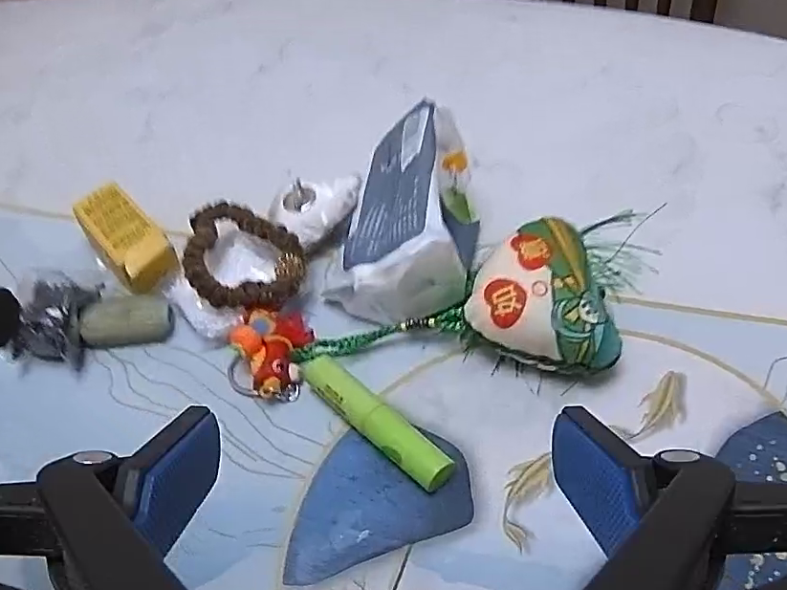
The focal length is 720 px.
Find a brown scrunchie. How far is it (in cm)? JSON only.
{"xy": [248, 295], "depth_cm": 34.0}
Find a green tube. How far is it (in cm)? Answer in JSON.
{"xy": [375, 420], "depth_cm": 30.0}
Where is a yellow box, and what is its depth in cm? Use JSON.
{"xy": [131, 243], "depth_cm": 37.0}
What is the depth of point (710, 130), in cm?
43.5
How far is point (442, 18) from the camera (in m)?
0.557
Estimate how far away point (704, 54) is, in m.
0.495
